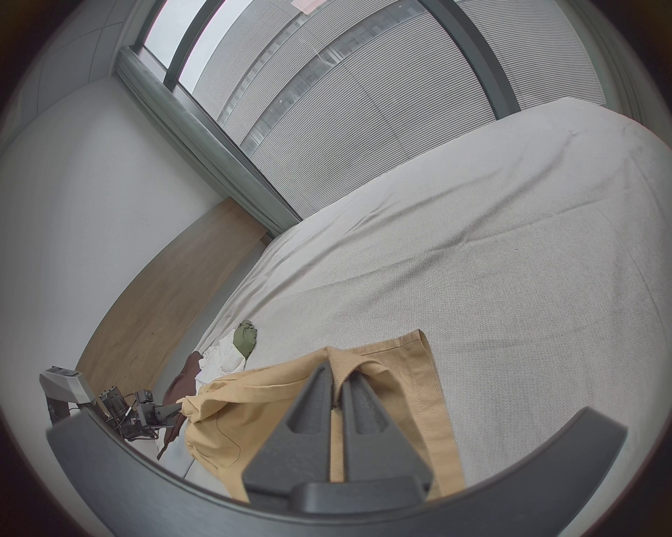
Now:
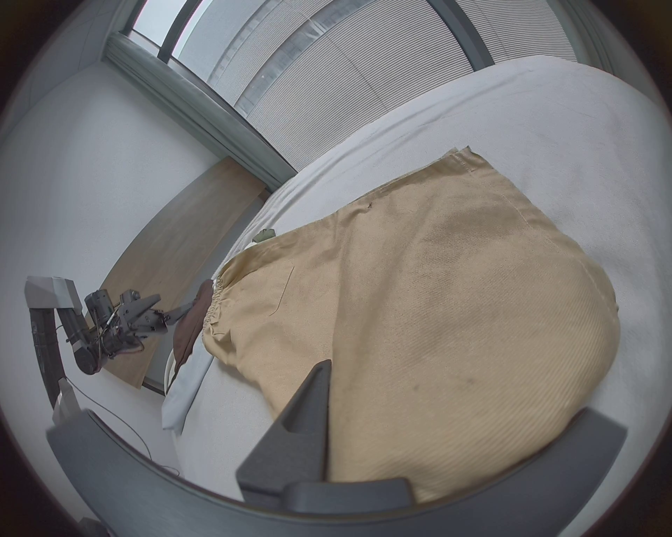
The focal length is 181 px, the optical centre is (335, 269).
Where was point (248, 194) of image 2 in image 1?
[248, 239]
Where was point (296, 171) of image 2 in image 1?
[299, 218]
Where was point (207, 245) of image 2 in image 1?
[201, 296]
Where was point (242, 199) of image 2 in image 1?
[241, 246]
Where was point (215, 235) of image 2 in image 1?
[210, 286]
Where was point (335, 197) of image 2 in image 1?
[313, 339]
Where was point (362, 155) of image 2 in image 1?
[356, 263]
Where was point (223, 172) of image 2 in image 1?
[224, 214]
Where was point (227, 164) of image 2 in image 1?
[229, 205]
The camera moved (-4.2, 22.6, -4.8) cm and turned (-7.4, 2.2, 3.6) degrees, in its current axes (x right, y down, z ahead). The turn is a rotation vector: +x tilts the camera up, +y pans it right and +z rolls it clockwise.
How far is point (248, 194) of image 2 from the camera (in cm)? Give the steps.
In image 1: (248, 239)
Lens distortion: too large to triangulate
Estimated depth ≈ 117.3 cm
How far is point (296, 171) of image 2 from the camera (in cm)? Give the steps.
In image 1: (299, 218)
Lens distortion: too large to triangulate
Estimated depth ≈ 123.8 cm
